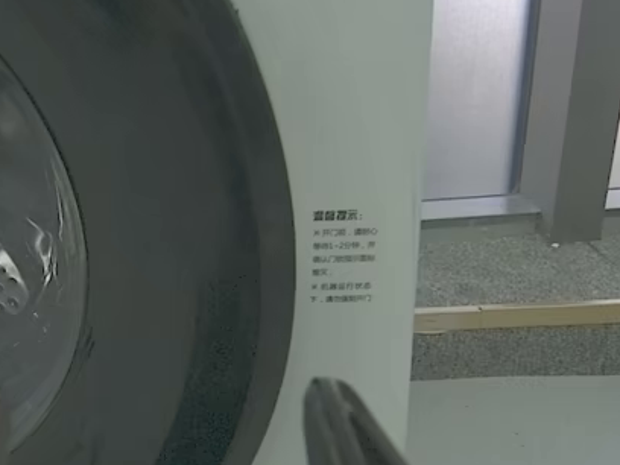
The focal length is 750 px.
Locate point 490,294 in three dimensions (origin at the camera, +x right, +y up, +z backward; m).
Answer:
(0.257, -0.094, -1.178)

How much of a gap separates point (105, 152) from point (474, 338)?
91.3cm

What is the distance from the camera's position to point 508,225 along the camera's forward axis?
4.678 feet

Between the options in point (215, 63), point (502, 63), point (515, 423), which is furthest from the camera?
point (502, 63)

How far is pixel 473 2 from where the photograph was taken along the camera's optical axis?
1.37 m

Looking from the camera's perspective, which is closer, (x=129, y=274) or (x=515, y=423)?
(x=129, y=274)

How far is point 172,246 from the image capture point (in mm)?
328

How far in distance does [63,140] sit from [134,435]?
14.8 cm

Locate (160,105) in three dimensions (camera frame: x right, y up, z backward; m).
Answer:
(-0.061, 0.052, -0.305)

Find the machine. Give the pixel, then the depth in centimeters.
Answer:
(184, 202), 31.9 centimeters

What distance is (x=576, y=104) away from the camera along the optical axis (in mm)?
1297

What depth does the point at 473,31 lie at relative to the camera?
1391 millimetres

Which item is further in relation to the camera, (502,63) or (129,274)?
(502,63)

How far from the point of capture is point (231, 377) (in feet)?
1.12

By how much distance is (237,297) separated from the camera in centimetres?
32.7

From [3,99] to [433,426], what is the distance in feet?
2.74

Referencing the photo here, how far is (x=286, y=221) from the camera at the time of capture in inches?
12.51

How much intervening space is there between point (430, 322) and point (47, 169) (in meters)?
0.84
